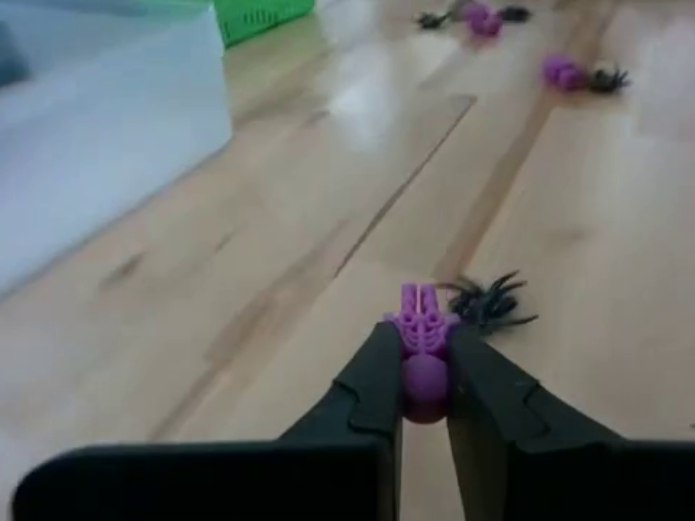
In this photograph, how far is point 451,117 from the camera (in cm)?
26.3

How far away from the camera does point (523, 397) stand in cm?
6.9

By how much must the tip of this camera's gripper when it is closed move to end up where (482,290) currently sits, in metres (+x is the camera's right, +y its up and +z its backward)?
(0.029, 0.010, -0.052)

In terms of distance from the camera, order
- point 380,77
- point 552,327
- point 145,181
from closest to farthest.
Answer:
point 552,327 < point 145,181 < point 380,77

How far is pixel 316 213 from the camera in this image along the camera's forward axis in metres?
0.21

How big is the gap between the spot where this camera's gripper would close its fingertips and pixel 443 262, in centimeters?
7.3

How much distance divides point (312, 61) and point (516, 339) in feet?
0.94

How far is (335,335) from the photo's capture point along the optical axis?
6.19 inches

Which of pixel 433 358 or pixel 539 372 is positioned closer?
pixel 433 358

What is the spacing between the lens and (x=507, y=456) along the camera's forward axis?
0.209 feet

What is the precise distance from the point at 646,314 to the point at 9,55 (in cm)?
45.4

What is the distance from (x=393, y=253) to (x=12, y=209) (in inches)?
5.84

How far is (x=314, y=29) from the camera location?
0.42m

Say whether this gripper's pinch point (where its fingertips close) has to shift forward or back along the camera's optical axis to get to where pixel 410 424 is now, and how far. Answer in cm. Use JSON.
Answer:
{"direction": "forward", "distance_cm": 2.1}

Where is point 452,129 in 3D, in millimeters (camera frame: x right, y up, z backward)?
(58, 72, -254)

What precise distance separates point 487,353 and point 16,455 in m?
0.14

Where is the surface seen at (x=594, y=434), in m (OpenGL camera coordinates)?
(0.032, -0.022, -0.058)

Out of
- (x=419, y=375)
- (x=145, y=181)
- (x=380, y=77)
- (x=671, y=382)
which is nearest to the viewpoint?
(x=419, y=375)

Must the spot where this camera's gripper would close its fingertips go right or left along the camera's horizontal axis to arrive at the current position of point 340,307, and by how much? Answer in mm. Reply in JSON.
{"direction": "left", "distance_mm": 20}

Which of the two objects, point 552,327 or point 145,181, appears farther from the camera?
point 145,181

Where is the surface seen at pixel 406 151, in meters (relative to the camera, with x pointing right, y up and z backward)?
(0.031, 0.056, -0.241)

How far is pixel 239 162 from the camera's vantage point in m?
0.25

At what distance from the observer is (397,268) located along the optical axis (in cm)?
17.7

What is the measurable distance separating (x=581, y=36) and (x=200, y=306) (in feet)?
1.08

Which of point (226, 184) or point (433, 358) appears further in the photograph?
point (226, 184)

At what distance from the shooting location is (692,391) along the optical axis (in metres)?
0.12

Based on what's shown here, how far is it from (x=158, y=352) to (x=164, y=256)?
5.2 cm
